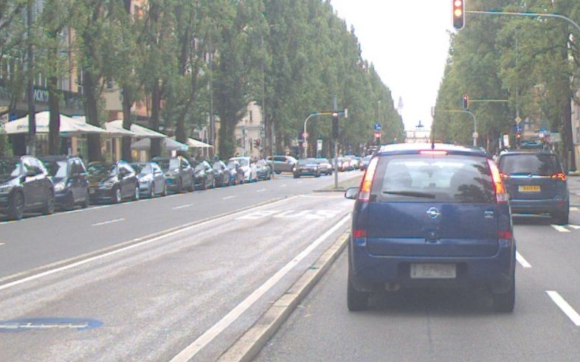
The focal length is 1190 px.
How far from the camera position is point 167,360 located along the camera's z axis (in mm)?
8317

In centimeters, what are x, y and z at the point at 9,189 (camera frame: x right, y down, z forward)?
(-731, 19, 3257)

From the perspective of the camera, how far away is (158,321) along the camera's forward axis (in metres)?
10.3

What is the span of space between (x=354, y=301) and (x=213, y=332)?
2.51 m

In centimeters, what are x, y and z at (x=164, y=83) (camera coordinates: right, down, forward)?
(-776, -578, 7587)

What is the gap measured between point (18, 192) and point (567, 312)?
922 inches

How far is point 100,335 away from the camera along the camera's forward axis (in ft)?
31.5

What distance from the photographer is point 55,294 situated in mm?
12433

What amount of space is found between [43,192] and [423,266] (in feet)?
81.5

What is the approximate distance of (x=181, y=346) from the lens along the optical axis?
8.79 m

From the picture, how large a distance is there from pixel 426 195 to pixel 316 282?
2880mm

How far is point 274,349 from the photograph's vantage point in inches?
374

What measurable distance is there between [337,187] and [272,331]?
41.2 metres

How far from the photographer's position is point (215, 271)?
14606 mm

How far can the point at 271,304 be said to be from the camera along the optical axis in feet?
37.1

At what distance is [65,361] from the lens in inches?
331

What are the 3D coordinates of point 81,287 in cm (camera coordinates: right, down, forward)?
(-219, 107, 1313)
